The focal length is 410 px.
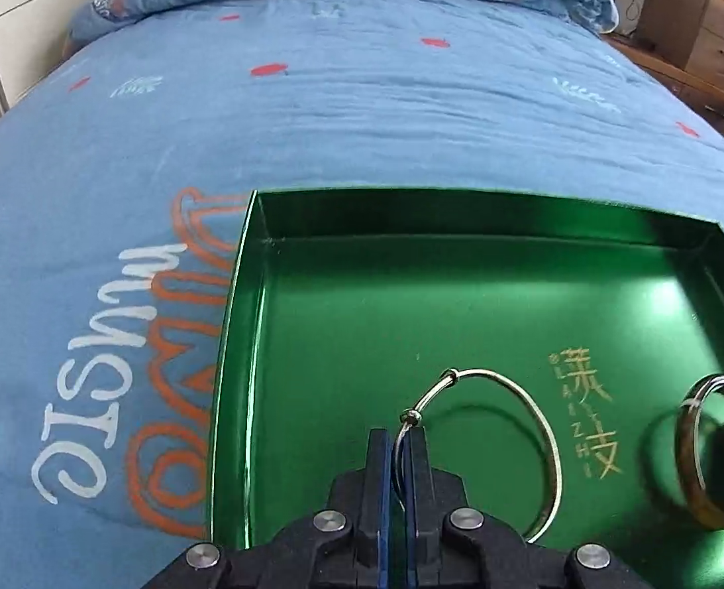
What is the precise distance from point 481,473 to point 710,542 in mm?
122

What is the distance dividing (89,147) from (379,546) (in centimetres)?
41.7

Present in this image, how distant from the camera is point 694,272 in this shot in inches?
8.23

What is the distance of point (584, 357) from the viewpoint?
0.553 feet

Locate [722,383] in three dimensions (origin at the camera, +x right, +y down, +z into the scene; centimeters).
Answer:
(17.2, 3.8, 13.5)

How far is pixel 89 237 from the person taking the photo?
227mm

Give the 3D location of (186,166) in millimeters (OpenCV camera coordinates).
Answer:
(-129, -95, 270)

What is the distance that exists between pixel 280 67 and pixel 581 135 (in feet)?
1.081

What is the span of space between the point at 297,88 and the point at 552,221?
0.914 feet

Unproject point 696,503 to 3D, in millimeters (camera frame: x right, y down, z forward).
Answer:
(137, 83, 109)

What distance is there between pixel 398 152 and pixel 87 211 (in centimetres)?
23.2

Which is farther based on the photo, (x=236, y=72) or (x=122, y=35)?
(x=122, y=35)

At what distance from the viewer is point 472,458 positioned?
14.1 centimetres

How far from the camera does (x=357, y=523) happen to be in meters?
0.075

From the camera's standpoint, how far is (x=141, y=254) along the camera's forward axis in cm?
21.3

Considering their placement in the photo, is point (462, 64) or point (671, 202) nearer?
point (671, 202)

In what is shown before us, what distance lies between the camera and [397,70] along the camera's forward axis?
1.319 ft

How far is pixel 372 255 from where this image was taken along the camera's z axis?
0.668 ft

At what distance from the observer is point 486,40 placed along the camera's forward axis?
543 millimetres

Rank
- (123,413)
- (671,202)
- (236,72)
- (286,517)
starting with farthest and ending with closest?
1. (236,72)
2. (671,202)
3. (123,413)
4. (286,517)

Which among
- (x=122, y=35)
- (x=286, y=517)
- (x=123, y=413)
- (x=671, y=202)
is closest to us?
(x=286, y=517)

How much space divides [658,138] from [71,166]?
24.61 inches

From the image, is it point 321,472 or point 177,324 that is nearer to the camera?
point 321,472
